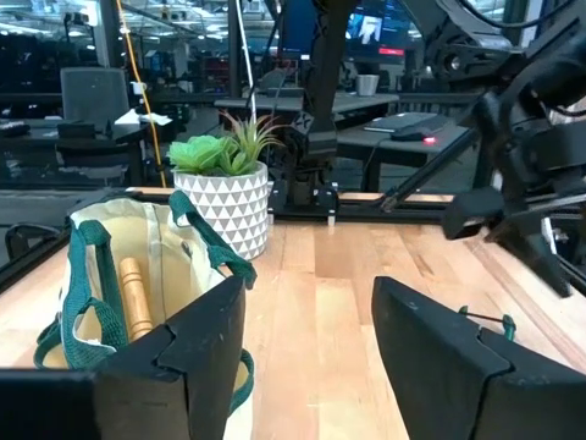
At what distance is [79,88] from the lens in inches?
110.24

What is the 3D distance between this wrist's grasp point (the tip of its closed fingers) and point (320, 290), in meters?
0.398

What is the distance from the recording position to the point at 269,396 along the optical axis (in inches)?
13.13

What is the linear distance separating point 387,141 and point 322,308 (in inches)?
32.50

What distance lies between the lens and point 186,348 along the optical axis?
0.215ft

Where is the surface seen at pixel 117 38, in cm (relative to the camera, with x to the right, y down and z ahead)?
(-154.4, -159.5, 338.9)

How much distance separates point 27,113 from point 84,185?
865 mm

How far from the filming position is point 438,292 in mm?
506

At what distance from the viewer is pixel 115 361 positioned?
0.200 ft

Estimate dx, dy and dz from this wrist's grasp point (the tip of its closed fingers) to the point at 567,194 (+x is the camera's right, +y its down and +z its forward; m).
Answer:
(0.237, -0.042, 0.250)

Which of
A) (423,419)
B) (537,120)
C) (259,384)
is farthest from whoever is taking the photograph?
(537,120)

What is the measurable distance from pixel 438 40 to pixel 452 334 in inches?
18.01

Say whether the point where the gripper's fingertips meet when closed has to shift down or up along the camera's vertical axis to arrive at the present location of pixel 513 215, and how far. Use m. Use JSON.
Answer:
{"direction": "up", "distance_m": 0.024}

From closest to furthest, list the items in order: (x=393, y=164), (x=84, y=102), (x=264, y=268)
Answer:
(x=264, y=268) < (x=393, y=164) < (x=84, y=102)

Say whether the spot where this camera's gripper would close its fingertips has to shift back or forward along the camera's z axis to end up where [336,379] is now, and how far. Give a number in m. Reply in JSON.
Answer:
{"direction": "forward", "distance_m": 0.247}

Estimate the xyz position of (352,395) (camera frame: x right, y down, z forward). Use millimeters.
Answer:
(50, 150, 339)

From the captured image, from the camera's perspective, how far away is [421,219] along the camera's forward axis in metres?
0.733

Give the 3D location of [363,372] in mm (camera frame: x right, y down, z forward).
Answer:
(64, 140, 367)

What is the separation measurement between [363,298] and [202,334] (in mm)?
433

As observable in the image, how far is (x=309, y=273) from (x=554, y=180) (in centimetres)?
29.8

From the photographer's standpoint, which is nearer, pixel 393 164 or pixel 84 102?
pixel 393 164

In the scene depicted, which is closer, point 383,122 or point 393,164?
point 393,164

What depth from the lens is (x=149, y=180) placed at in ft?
8.565

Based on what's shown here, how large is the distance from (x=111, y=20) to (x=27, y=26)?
737 mm

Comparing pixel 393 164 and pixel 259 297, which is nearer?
pixel 259 297

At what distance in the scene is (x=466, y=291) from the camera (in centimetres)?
51.2

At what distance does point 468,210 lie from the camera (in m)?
0.361
